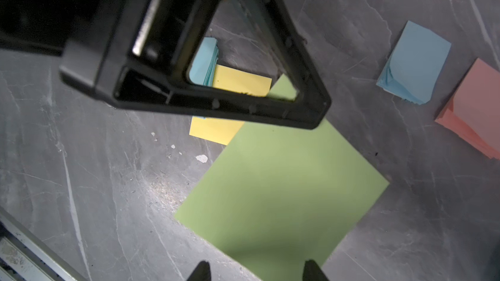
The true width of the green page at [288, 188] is 73 mm.
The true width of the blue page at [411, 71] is 52 mm.
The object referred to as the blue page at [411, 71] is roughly 78 mm long.
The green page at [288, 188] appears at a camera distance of 95 mm.
